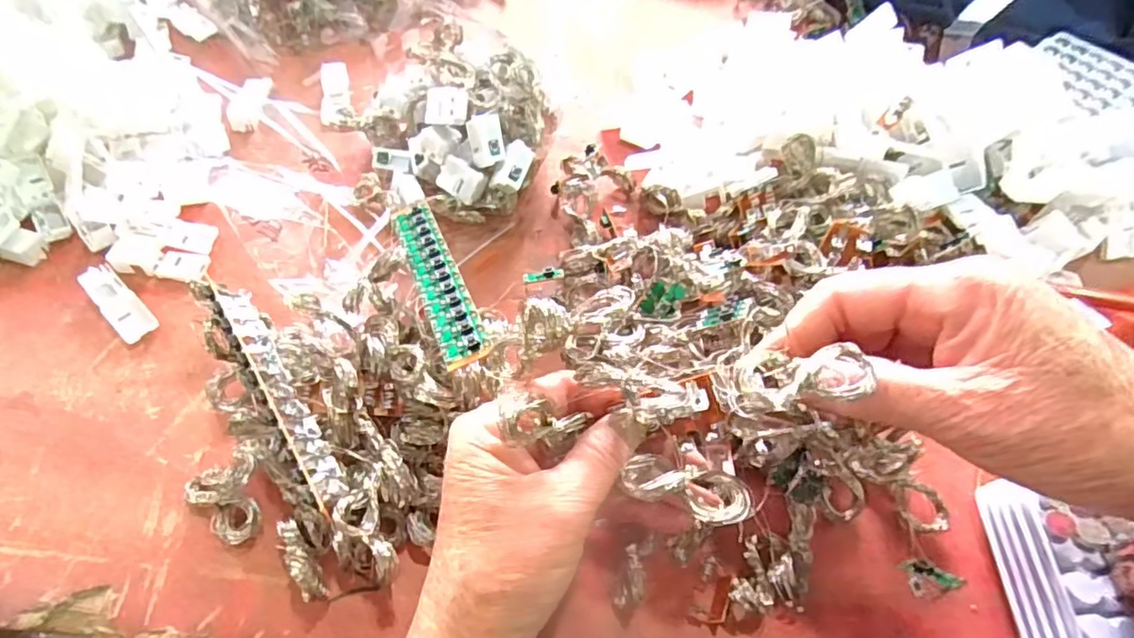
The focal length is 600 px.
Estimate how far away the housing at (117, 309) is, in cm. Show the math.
Opposite edges: (87, 268), (146, 336)
True size ≈ 5.2 cm
Size in pixels = sqrt((146 - 87)^2 + (336 - 268)^2) = 90 px
Depth = focal length * true size / size in pixels = 600 * 5.2 / 90 = 34.7 cm
